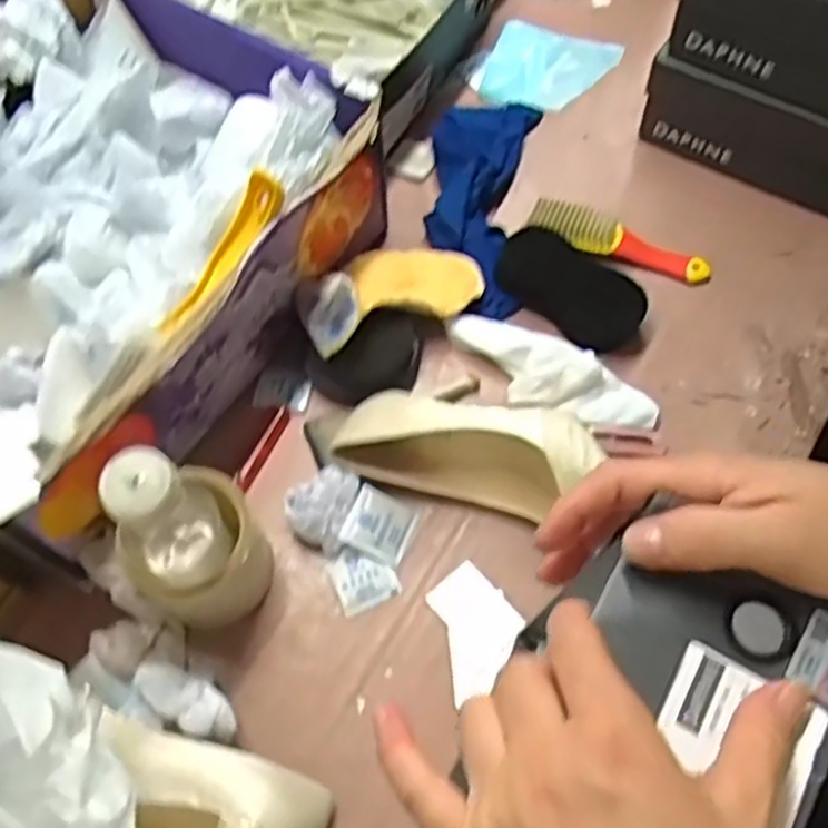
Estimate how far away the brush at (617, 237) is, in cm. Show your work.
Edges: (534, 205), (705, 283)
True span across the line of sight ≈ 16.1 cm
Span in pixels = √((705 - 534)² + (283 - 205)²) = 188 px
Focal length ≈ 850 px
Depth = focal length × true span / span in pixels = 850 × 16.1 / 188 = 72.8 cm
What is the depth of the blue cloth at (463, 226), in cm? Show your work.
Edges: (509, 104), (483, 316)
True span across the line of sight ≈ 18.8 cm
Span in pixels = √((509 - 483)² + (316 - 104)²) = 214 px
Depth = focal length × true span / span in pixels = 850 × 18.8 / 214 = 74.7 cm
